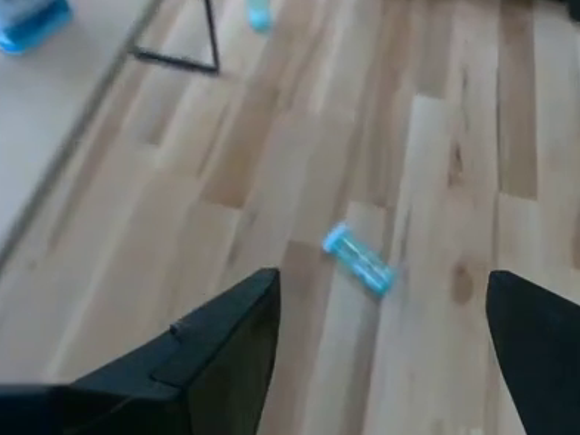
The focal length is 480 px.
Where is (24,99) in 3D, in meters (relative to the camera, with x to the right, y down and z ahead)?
(-0.151, -0.068, 0.291)

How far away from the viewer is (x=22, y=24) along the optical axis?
0.29 m

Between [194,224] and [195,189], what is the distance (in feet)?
0.11

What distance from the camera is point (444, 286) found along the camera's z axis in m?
0.39

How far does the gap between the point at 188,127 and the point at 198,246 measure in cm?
12.4

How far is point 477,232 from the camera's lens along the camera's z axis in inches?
16.26

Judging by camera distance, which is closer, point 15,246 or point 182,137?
point 15,246

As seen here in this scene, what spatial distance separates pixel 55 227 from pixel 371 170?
0.27 m

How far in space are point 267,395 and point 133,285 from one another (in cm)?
13.7

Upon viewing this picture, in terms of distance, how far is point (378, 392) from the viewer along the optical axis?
1.167 feet

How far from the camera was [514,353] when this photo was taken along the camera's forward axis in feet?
0.29

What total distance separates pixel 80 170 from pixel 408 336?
12.43 inches

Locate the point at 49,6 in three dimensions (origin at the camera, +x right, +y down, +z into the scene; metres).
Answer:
(-0.142, -0.126, 0.301)

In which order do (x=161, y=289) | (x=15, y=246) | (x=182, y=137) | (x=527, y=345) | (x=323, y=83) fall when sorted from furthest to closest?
1. (x=323, y=83)
2. (x=182, y=137)
3. (x=161, y=289)
4. (x=15, y=246)
5. (x=527, y=345)

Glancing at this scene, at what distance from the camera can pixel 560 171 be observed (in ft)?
1.45

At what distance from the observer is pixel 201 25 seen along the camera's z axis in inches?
20.73

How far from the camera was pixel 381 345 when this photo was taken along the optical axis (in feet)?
1.22

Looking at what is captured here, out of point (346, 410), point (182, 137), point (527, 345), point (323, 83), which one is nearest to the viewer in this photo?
point (527, 345)

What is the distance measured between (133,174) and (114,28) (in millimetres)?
150

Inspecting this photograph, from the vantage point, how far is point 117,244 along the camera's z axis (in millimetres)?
411

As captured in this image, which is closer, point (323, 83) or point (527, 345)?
point (527, 345)

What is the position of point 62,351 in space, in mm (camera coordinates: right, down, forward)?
(-165, 98, 372)

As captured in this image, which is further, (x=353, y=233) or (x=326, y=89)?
(x=326, y=89)
